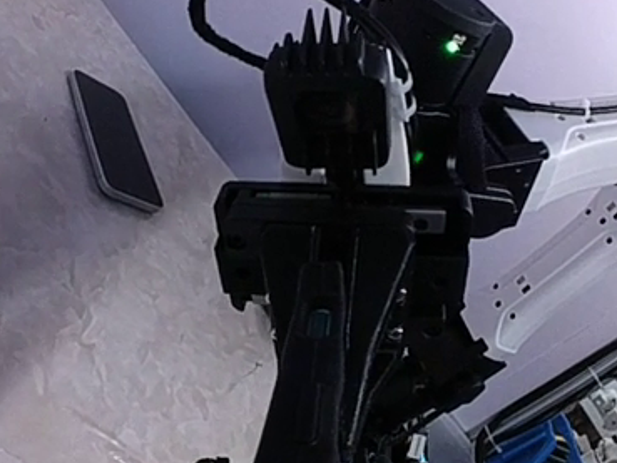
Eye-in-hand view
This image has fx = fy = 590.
How far is the point at (7, 17) from where the picture was taken?
Options: 79.0 centimeters | 45.3 centimeters

45.3 centimeters

How far does the camera sit from the point at (132, 398)?
Options: 34.0 centimeters | 24.0 centimeters

34.0 centimeters

Is it the point at (218, 96) or the point at (433, 37) that's farther from the camera?
Options: the point at (433, 37) | the point at (218, 96)

the point at (218, 96)

The point at (152, 296) is less than 60 centimeters from camera, true?
Options: Yes | No

Yes

Does the point at (484, 64) appear deeper in the image than the point at (154, 224)?
Options: No | Yes

No

Next, the distance between the point at (132, 398) and the point at (218, 96).
Options: 49.7 centimeters | 72.6 centimeters | 34.0 centimeters | 106.2 centimeters

49.7 centimeters

